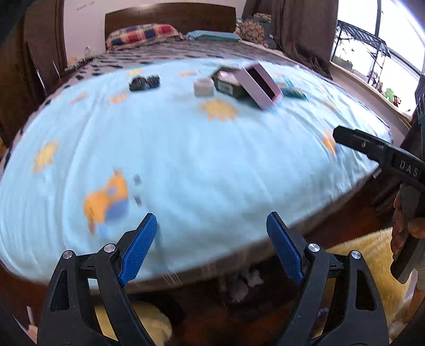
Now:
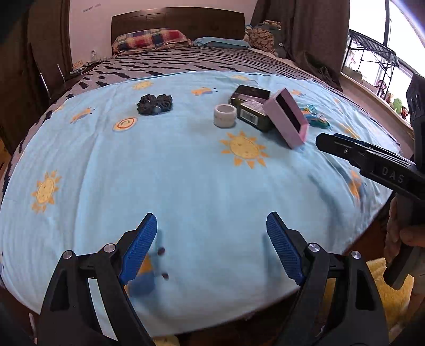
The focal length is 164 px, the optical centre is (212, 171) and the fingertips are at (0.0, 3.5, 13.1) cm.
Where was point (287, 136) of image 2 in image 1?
[258, 99]
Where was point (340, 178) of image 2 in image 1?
[311, 133]
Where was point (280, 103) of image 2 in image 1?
[253, 74]
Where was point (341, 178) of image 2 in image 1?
[313, 134]
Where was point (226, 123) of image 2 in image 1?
[203, 93]
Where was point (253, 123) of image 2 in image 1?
[229, 93]
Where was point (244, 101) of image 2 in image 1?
[222, 76]
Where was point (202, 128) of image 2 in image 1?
[184, 99]
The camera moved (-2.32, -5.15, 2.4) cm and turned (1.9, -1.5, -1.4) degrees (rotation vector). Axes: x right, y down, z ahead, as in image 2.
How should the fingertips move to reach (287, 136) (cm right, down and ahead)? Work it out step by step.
In image 1: (258, 99)
Lens distortion: too large to triangulate
Estimated depth ~ 20.1 cm
Right of the camera ~ 10.1 cm
Down from the camera ~ -4.8 cm
From the fingertips = (right, down, depth) - fingertips = (10.1, -4.8, 20.1) - (0.0, 3.5, 13.1) = (10.1, -8.3, 7.0) cm
Is that point where the fingertips would close? no
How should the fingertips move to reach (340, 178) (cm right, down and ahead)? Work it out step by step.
In image 1: (311, 133)
Lens distortion: too large to triangulate
Estimated depth ~ 17.2 cm
Right of the camera ~ 17.2 cm
Down from the camera ~ 0.9 cm
From the fingertips = (right, down, depth) - fingertips = (17.2, 0.9, 17.2) - (0.0, 3.5, 13.1) = (17.2, -2.6, 4.1) cm
Is that point where the fingertips would close? no
